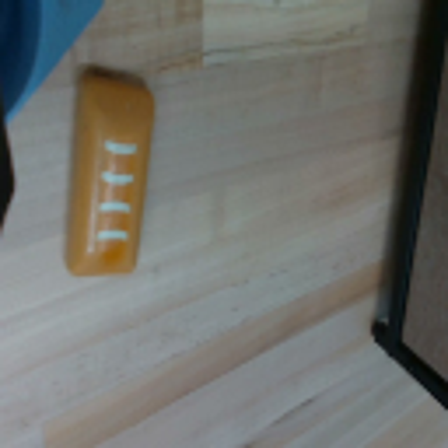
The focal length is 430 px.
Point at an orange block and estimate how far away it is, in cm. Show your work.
Pixel: (110, 169)
Edge pixels: (70, 170), (144, 175)
Size in the image = √((144 − 70)² + (175 − 170)²) = 74 px
Real size ≈ 5.2 cm
Distance = focal length × real size / size in the image = 430 × 5.2 / 74 = 30.2 cm
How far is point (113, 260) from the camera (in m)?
0.33
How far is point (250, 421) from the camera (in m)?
0.48
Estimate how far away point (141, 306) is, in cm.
37.5
